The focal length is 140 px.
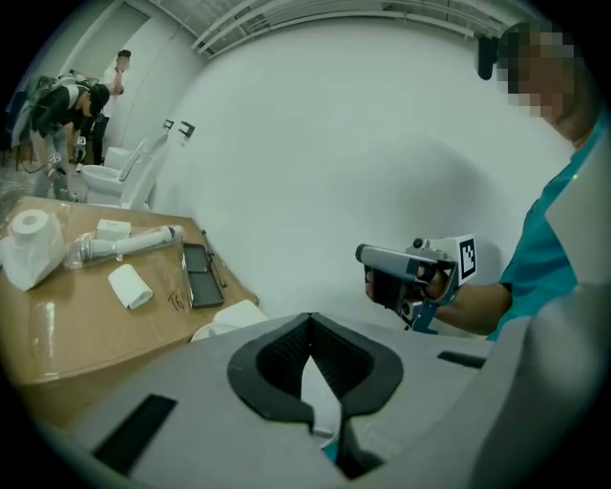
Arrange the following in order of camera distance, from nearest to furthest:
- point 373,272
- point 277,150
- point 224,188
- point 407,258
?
point 407,258
point 373,272
point 277,150
point 224,188

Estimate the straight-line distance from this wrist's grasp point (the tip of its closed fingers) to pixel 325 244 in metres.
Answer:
0.301

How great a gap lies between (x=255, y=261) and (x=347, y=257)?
31.5 centimetres

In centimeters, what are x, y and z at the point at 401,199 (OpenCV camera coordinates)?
(24.8, -11.7, 33.2)

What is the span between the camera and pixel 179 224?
1.714ft

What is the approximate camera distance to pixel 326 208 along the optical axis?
406 millimetres

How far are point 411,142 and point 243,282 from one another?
73.0cm

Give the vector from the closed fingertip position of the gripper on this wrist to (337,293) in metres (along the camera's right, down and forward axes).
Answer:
(0.076, 0.087, 0.275)

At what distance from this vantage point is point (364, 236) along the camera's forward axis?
1.195 feet

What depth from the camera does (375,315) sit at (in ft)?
1.127

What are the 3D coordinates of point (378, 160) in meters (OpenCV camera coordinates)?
(0.203, -0.236, 0.354)

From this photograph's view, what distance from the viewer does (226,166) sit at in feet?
1.950

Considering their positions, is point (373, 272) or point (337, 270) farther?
point (337, 270)

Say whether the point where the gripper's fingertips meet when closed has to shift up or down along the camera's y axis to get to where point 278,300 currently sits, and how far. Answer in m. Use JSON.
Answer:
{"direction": "down", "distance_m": 0.136}

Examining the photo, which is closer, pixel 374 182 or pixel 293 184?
pixel 374 182

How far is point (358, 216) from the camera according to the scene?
14.64 inches

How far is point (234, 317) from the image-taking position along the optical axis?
0.291 m

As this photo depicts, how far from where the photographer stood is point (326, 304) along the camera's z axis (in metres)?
0.395

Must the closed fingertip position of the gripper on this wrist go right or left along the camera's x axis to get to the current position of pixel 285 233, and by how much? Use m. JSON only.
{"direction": "left", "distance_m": 0.076}

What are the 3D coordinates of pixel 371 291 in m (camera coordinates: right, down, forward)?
(0.099, 0.075, 0.205)

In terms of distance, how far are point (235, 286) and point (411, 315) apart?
0.503 meters

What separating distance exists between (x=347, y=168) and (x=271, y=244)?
336mm

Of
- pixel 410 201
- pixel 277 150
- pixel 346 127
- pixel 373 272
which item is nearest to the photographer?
pixel 373 272

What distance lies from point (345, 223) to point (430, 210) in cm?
23.2

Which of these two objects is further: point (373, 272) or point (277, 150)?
point (277, 150)

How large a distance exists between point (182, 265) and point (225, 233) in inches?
8.86

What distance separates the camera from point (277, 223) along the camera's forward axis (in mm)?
466
